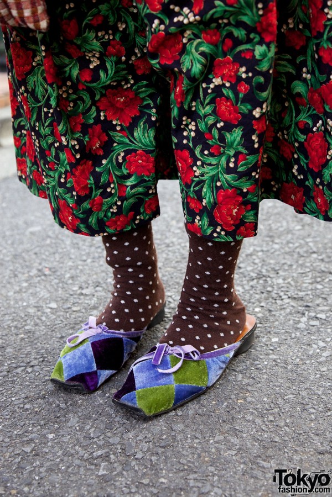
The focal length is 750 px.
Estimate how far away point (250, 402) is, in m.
1.04
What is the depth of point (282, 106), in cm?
98.8
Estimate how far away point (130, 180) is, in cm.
102.5
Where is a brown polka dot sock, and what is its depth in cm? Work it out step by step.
Position in the image: (207, 297)
Endpoints: (201, 350), (216, 241)
Size in the image = √((216 − 201)² + (350 − 241)²) = 110 px
True size ≈ 15.9 cm
Distance = focal length × true size / size in the image = 750 × 15.9 / 110 = 108.4 cm
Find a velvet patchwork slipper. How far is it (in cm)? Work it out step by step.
Position in the image: (176, 374)
Endpoints: (114, 403), (254, 337)
Size in the image = √((254 − 114)² + (403 − 337)²) = 155 px
True size ≈ 21.5 cm
Distance = focal length × true size / size in the image = 750 × 21.5 / 155 = 104.0 cm
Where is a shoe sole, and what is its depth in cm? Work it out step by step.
Position in the image: (238, 352)
Endpoints: (139, 415), (254, 338)
Size in the image = √((254 − 139)² + (415 − 338)²) = 138 px
True size ≈ 21.0 cm
Distance = focal length × true size / size in the image = 750 × 21.0 / 138 = 114.1 cm
